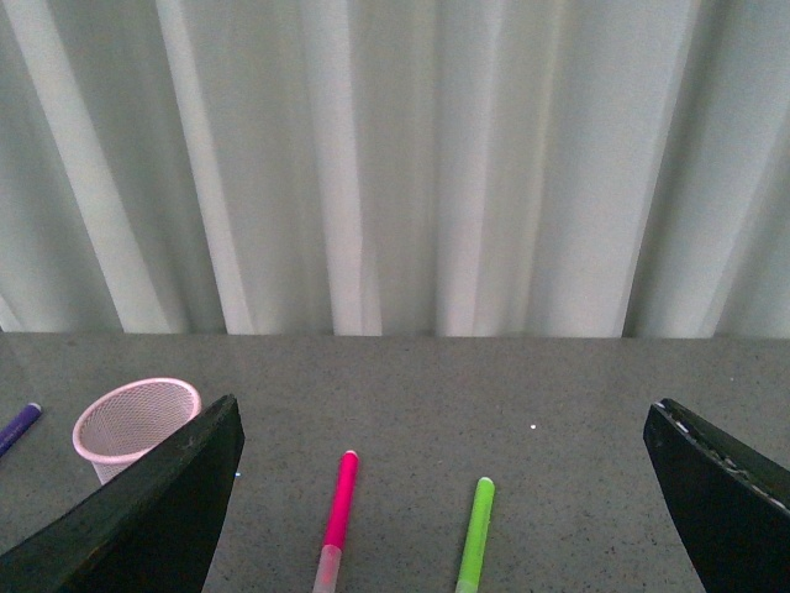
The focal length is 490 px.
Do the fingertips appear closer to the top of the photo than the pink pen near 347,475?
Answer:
Yes.
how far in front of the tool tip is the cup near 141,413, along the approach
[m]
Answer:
About 0.24m, forward only.
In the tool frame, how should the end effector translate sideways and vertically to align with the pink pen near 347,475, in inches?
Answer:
You'd move 2in left and 11in down.
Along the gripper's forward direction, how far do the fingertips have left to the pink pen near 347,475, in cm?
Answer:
Roughly 22cm ahead of the tips.
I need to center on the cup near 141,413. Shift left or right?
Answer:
Going by the photo, left.
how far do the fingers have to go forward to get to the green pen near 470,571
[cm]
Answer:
13cm.
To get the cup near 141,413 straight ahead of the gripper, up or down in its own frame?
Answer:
The gripper should go down.
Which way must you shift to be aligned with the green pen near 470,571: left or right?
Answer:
Hmm, right.
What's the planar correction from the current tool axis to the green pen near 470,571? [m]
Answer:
You'd move 0.05m right and 0.28m down.
